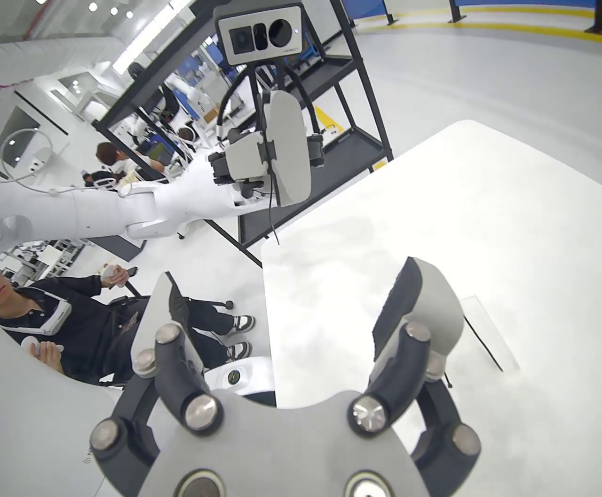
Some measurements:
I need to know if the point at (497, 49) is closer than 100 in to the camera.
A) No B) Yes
B)
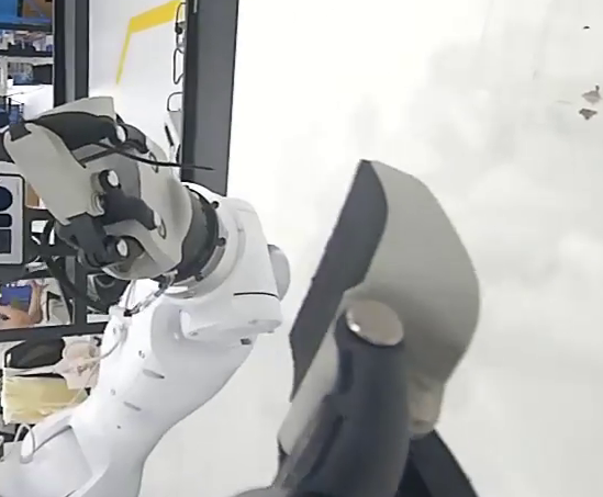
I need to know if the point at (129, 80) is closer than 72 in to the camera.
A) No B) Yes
A)
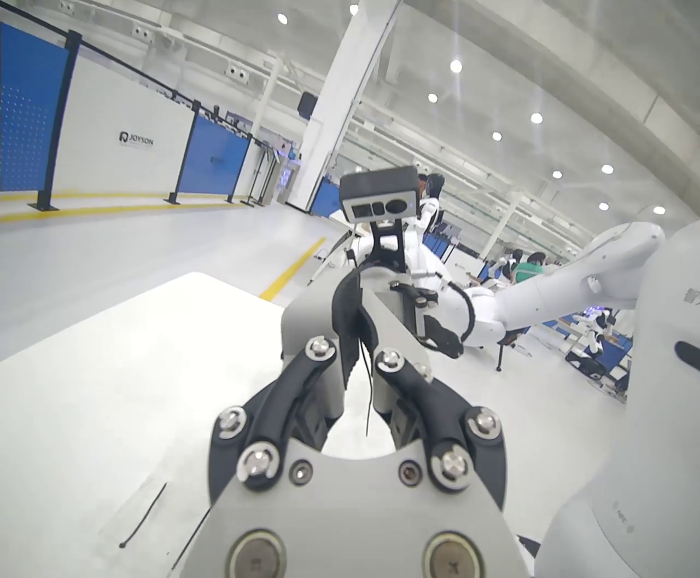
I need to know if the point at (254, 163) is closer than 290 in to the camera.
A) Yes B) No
A)
